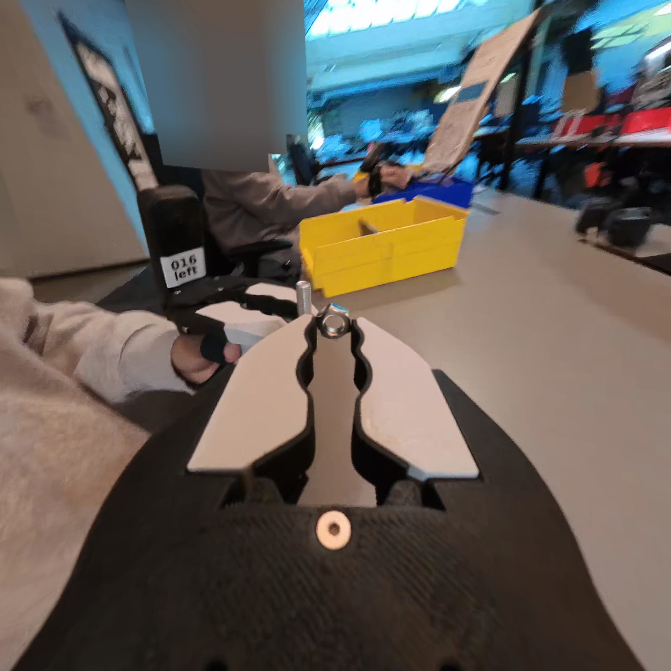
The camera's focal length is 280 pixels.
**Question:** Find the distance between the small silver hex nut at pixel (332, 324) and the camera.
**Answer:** roughly 141 mm

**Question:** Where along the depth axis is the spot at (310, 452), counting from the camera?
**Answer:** roughly 77 mm

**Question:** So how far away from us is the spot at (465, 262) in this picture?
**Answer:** roughly 574 mm

